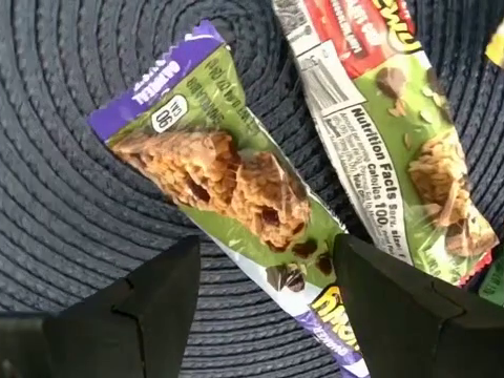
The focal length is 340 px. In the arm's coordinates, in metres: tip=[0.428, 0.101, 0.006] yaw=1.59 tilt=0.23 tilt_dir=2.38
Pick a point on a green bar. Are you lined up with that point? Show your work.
Green bar: pixel (236, 200)
Spot straight below the gripper: (269, 251)
Error right in the picture ≈ -0.012 m
Error up in the picture ≈ 0.019 m
Picture right, in the arm's axes = (cos(yaw), sin(yaw)) = (cos(1.59), sin(1.59)) = (-0.019, 1.000)
Picture up, in the arm's axes = (-sin(yaw), cos(yaw)) = (-1.000, -0.019)
Move = error right × picture right + error up × picture up = -0.012 × (-0.019, 1.000) + 0.019 × (-1.000, -0.019) = (-0.019, -0.012) m
Target = tip + move = (0.428, 0.101) + (-0.019, -0.012) = (0.409, 0.089) m
Distance to move = √((-0.019)² + (-0.012)²) = 0.022 m
Lined up (within 0.02 m)? 0.022 ≥ 0.02, so no
